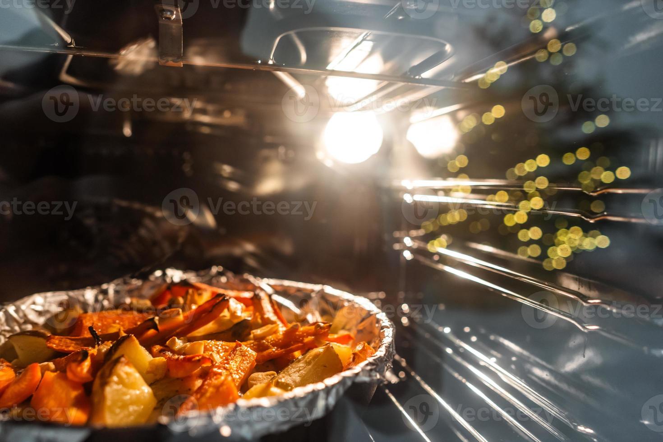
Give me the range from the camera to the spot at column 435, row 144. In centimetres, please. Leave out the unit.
59.4
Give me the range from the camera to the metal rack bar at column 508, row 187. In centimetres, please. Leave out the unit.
41.9
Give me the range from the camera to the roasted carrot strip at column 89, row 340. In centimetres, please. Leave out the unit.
36.1
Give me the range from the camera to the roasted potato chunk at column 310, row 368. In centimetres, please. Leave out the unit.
32.7
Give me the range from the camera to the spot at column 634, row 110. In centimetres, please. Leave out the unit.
37.8
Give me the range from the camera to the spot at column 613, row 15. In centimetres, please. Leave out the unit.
32.4
